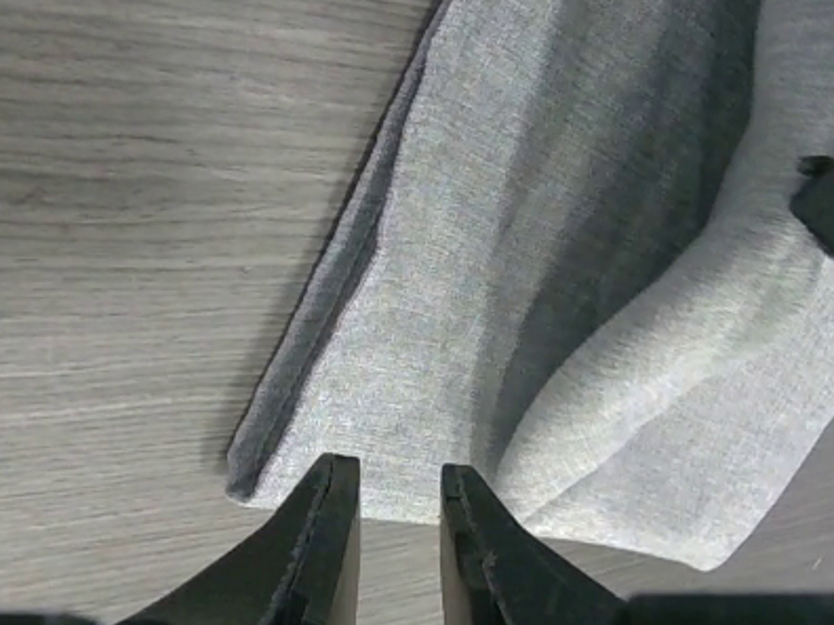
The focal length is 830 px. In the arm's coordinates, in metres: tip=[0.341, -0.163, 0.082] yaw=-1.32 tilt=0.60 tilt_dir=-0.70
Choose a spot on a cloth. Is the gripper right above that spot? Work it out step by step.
Cloth: at (569, 297)
Where the gripper would land: (259, 316)
Gap right in the picture ≈ 0.093 m
Gap up in the picture ≈ -0.016 m, after correcting for the viewing angle (in raw pixels, the point is above the landing spot)
Picture right, in the arm's axes = (cos(yaw), sin(yaw)) = (cos(-1.32), sin(-1.32)) = (0.248, -0.969)
Picture up, in the arm's axes = (-sin(yaw), cos(yaw)) = (0.969, 0.248)
Move = gap right × picture right + gap up × picture up = 0.093 × (0.248, -0.969) + (-0.016) × (0.969, 0.248) = (0.008, -0.094) m
Goal = tip + move = (0.341, -0.163) + (0.008, -0.094) = (0.349, -0.257) m
Length of the move = √(0.008² + (-0.094)²) = 0.094 m
Lined up (within 0.02 m)? 0.094 ≥ 0.02, so no
